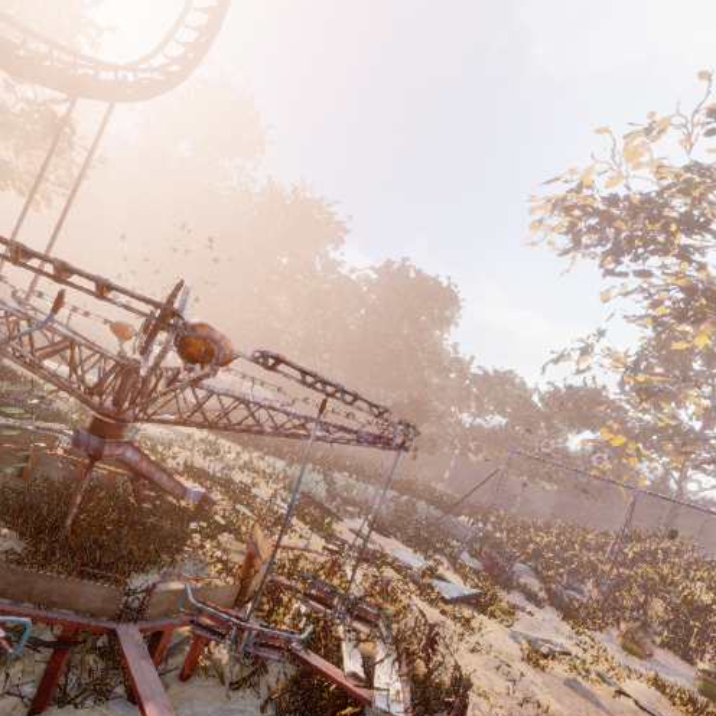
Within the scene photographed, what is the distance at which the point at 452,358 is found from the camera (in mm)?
62154

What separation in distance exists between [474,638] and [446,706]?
15.4ft

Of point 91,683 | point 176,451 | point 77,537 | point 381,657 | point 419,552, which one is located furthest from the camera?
point 419,552

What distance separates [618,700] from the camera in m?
11.9

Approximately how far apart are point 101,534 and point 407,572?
10956mm

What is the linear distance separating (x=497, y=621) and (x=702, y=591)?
16227 mm

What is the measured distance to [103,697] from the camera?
4.79 metres

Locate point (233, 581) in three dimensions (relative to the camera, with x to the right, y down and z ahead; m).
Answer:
(-2.54, 4.51, 8.84)

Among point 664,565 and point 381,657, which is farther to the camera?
point 664,565

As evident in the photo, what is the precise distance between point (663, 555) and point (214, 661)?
3451cm

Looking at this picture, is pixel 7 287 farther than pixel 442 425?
No

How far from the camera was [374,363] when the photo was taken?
218ft

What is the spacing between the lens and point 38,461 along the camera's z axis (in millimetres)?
10780

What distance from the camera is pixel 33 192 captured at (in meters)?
16.4

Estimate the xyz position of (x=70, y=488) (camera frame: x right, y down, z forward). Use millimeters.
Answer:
(-6598, 2996, 9882)

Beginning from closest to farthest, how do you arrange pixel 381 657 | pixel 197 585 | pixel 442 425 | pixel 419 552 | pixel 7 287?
pixel 381 657 → pixel 197 585 → pixel 419 552 → pixel 7 287 → pixel 442 425

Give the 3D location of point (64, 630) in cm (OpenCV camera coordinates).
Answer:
(-315, 291, 452)

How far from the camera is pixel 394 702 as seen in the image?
543 cm

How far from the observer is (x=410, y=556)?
1852cm

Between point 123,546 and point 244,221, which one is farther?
point 244,221

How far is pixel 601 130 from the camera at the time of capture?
83.5ft

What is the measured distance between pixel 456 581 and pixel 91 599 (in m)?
16.0

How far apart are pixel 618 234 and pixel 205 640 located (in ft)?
105
